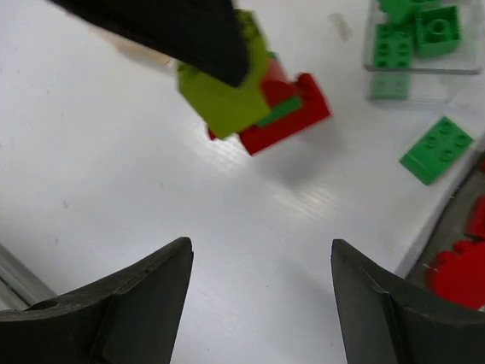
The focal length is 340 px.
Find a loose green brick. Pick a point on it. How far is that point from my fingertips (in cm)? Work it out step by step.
Where the fingertips would meet: pixel (259, 245), depth ≈ 14.9 cm
Loose green brick: pixel (436, 149), depth ≈ 26.8 cm
Ahead = object depth - fingertip depth = 26.8 - 14.9 = 11.9 cm
Right of the fingertips ≈ 13.7 cm
Down from the fingertips ≈ -6.1 cm
Distance = √(ahead² + right² + down²) = √(11.9² + 13.7² + (-6.1)²) = 19.1 cm
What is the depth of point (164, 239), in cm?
33.3
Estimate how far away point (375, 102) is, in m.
0.300
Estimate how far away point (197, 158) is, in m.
0.332
